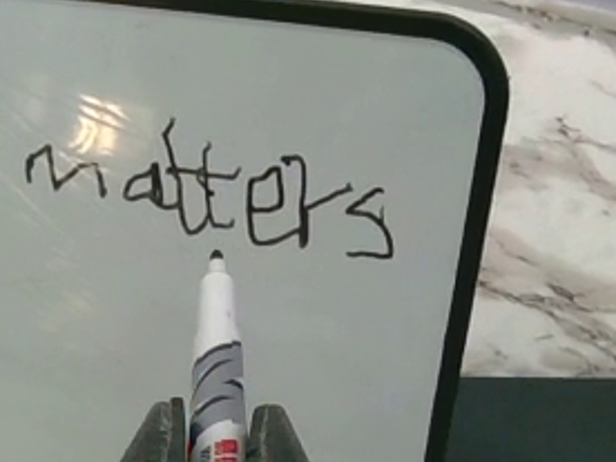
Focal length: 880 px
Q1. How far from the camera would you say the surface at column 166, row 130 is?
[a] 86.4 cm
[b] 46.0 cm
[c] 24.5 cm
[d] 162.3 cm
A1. c

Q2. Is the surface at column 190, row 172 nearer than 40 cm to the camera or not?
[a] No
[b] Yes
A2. b

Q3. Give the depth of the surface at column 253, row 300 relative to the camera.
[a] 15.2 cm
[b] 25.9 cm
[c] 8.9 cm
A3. b

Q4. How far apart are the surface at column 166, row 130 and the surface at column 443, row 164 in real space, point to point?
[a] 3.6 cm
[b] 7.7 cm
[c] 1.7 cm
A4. b

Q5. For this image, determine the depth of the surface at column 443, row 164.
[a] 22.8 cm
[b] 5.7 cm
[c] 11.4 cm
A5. a

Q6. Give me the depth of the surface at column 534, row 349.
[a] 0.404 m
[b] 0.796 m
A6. a

